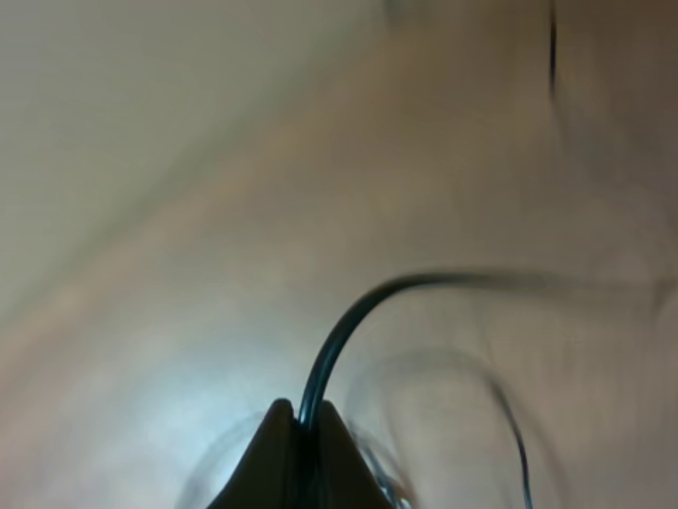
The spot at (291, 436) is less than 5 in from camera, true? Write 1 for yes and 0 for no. 1
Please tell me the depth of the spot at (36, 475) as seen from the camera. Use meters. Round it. I'd estimate 0.53 m.
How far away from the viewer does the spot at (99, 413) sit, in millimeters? Close to 502 mm.
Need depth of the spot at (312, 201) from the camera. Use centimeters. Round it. The spot at (312, 201) sits about 44 cm away.
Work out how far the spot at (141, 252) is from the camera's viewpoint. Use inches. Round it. Depth: 21 in.
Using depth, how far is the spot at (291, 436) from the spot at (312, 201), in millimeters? It comes to 372 mm.
